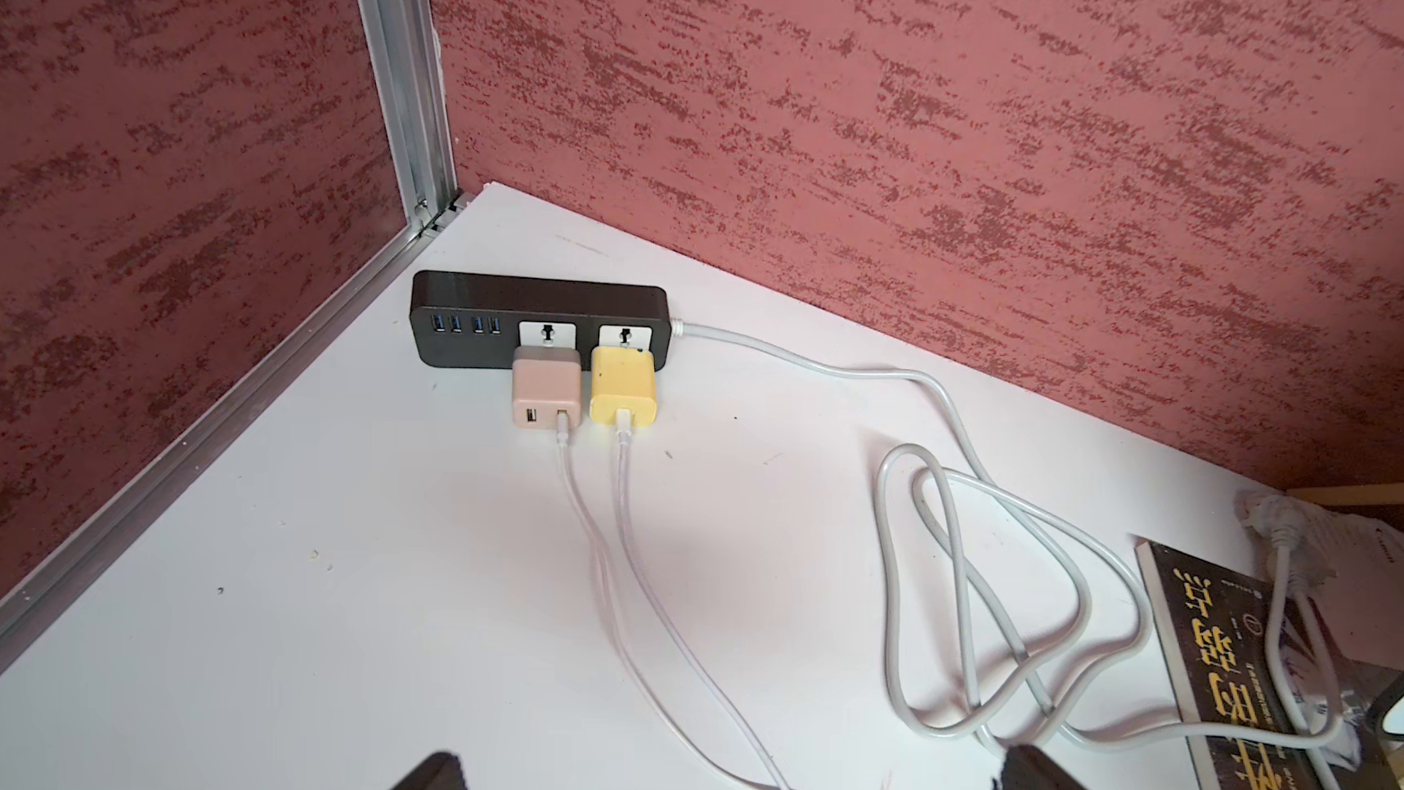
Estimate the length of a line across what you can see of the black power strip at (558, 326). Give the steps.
Physical span ≈ 15.8 cm
Edge pixels: (409, 316), (671, 335)
Span in the image = √((671 - 409)² + (335 - 316)²) = 263 px
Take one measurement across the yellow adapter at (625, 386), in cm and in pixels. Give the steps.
Physical span ≈ 4.0 cm
Edge pixels: (591, 385), (654, 388)
Span in the image = √((654 - 591)² + (388 - 385)²) = 63 px
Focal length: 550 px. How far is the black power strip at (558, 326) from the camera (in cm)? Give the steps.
Distance from the camera = focal length · physical span / span in the image = 550 · 15.8 / 263 = 33.0 cm
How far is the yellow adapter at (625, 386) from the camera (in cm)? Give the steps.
Distance from the camera = focal length · physical span / span in the image = 550 · 4.0 / 63 = 34.9 cm
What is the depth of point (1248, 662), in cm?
37.8
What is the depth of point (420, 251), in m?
0.46
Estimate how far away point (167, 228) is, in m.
0.30
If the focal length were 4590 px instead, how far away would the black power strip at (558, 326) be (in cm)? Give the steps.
Distance from the camera = focal length · physical span / span in the image = 4590 · 15.8 / 263 = 275.7 cm
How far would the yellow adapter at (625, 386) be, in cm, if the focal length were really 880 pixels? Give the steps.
Distance from the camera = focal length · physical span / span in the image = 880 · 4.0 / 63 = 55.9 cm
